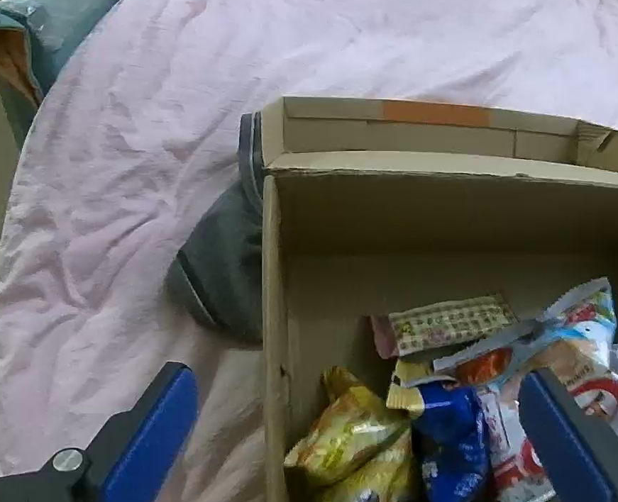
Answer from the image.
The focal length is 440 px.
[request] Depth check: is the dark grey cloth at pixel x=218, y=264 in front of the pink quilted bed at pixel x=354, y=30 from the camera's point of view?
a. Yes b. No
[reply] a
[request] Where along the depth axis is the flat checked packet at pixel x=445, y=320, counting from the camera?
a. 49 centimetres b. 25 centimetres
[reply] b
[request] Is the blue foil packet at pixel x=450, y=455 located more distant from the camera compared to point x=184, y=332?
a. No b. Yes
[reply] a
